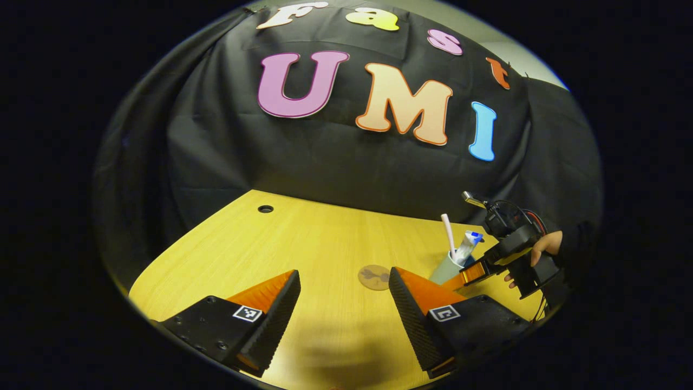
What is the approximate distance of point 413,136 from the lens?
558 millimetres

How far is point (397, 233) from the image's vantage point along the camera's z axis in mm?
562

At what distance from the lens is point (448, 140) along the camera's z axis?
56.2 centimetres

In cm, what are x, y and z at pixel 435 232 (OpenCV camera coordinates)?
(36.0, 15.8, 62.5)

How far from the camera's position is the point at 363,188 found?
65.6 cm

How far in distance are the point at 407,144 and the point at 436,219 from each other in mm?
428

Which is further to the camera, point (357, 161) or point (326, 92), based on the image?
point (357, 161)

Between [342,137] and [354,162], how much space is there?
0.107 meters

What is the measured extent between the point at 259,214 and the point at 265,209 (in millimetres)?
43

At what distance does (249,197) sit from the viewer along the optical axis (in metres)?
0.572

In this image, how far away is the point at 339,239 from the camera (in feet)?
1.550

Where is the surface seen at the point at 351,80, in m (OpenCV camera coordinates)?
(0.016, -0.445, 0.452)

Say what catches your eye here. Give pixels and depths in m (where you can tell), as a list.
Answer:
- cup [447, 267]: 0.311 m
- toothbrush [449, 234]
- coaster [374, 277]: 0.349 m

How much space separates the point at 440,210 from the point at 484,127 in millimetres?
502

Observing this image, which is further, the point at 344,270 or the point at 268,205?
the point at 268,205

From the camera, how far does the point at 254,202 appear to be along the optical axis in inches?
21.83

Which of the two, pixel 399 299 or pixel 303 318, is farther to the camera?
pixel 303 318

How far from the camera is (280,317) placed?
0.258ft
